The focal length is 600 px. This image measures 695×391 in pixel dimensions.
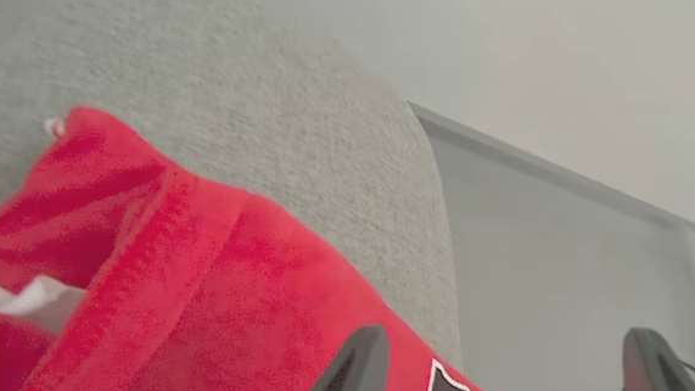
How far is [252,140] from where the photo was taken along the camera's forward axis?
295 mm

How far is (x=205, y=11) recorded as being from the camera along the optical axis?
12.53 inches

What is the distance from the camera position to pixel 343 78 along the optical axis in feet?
1.141

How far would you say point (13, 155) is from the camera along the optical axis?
0.778 feet

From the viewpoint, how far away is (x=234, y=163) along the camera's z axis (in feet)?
0.930

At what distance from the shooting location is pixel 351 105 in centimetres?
34.0

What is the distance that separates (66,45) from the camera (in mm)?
270

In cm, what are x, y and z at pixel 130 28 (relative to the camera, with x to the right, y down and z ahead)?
(-8.9, -7.0, 29.0)

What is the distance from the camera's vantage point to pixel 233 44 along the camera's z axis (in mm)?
317

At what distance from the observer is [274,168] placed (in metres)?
0.293
